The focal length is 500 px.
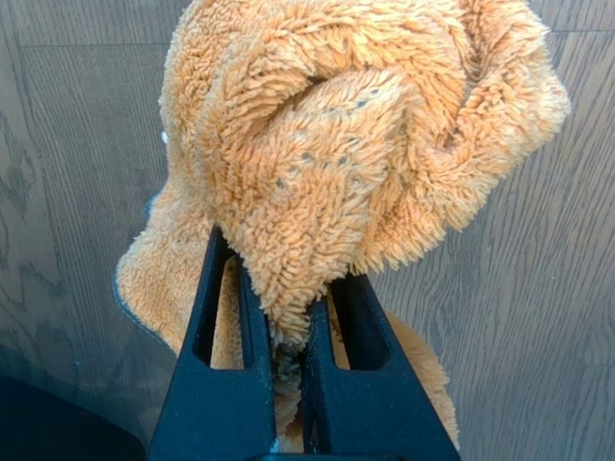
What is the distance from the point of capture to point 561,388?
1.808 ft

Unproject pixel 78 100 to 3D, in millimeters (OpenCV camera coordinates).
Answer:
(-185, -105, 378)

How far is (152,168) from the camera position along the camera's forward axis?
0.41 m

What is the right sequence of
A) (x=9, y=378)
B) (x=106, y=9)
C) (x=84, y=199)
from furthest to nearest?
(x=9, y=378) → (x=84, y=199) → (x=106, y=9)

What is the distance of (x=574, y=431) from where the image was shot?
1.896 feet

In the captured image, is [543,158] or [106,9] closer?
[106,9]

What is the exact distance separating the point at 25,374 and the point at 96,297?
0.13m

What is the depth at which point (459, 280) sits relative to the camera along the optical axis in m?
0.49

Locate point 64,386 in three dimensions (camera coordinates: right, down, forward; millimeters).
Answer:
(-259, 167, 497)

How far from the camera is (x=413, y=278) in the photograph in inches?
19.11

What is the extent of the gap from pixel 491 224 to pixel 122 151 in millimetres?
330

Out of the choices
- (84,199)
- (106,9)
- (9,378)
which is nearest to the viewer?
(106,9)

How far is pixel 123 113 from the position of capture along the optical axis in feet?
1.27

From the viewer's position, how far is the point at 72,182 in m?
0.41

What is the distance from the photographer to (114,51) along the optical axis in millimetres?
366

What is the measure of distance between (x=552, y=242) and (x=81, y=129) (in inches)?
16.78

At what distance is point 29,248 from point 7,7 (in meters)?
0.20

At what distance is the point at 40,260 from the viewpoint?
43.2cm

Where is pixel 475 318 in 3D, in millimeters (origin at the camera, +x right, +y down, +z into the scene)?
(160, 85, 512)

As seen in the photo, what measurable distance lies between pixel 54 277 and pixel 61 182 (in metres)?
0.10

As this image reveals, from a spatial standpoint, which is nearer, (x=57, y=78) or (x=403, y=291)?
(x=57, y=78)

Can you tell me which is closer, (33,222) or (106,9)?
(106,9)

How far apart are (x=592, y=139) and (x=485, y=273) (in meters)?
0.14
